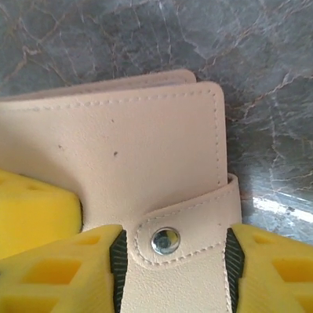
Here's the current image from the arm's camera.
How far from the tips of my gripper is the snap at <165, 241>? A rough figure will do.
1cm.
